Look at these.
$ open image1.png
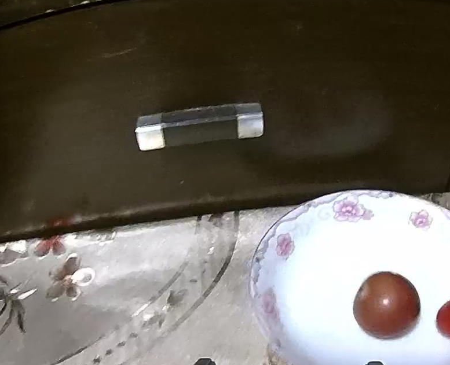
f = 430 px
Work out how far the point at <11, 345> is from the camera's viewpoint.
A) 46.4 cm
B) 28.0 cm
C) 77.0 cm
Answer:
B)
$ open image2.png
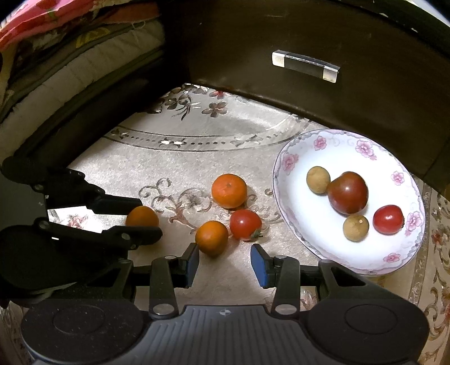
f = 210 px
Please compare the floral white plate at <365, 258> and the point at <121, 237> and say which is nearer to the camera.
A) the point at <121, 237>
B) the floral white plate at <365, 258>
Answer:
A)
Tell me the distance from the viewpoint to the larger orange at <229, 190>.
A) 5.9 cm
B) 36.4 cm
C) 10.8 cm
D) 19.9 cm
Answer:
D)
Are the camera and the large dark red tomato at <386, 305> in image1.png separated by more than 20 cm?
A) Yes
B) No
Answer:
A)
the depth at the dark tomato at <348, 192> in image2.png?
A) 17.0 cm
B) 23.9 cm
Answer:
A)
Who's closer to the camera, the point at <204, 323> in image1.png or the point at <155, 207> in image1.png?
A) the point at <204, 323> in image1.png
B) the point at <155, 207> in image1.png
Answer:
A)
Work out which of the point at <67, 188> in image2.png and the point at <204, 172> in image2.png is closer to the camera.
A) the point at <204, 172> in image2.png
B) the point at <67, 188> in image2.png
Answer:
B)
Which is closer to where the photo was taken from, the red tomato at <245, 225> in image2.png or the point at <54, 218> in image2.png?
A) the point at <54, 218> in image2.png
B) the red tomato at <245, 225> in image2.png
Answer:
B)
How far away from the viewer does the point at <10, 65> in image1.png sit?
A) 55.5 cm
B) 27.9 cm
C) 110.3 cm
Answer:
B)
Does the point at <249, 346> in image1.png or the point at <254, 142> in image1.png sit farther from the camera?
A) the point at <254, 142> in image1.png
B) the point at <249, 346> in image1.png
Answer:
A)
